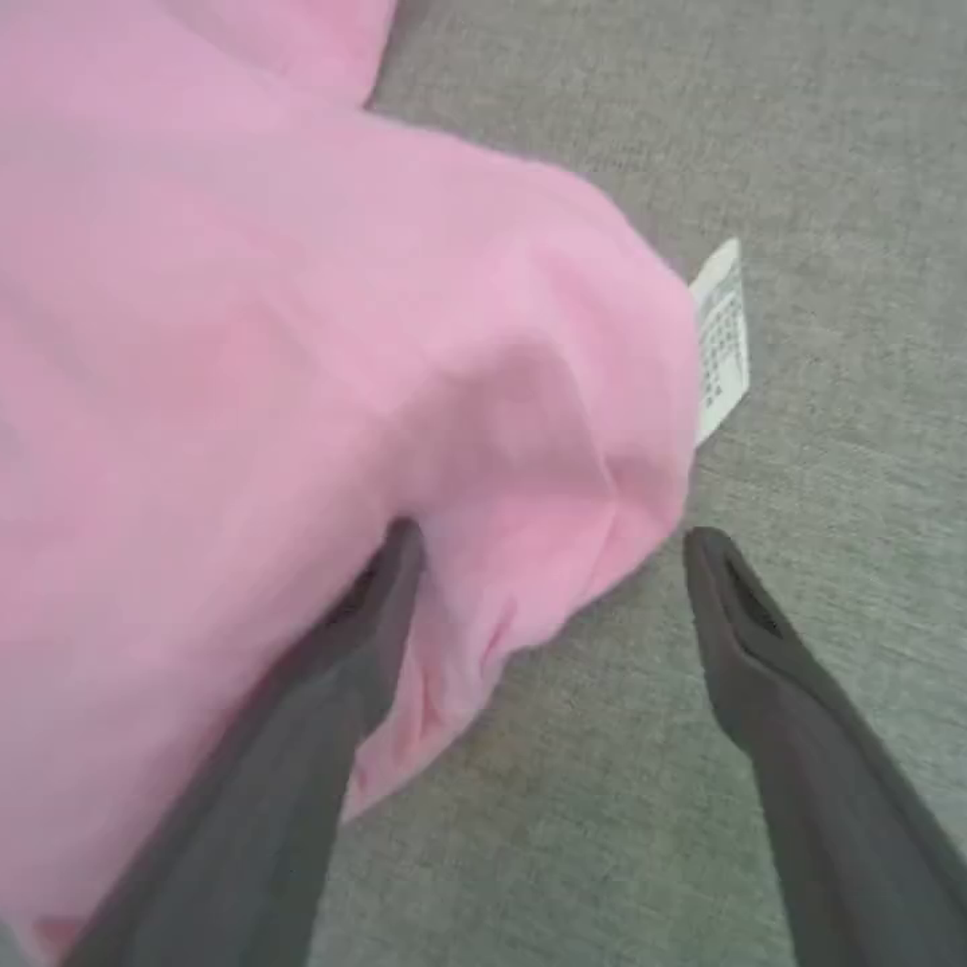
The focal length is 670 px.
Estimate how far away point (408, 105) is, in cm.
15.3
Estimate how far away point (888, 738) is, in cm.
11.5
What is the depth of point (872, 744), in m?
0.069
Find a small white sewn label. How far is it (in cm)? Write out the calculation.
Pixel: (715, 286)
Edges: (716, 249), (724, 420)
Span in the image = sqrt((724 - 716)**2 + (420 - 249)**2) = 171 px
Physical span ~ 3.6 cm
Depth = focal length * physical span / span in the image = 670 * 3.6 / 171 = 14.1 cm
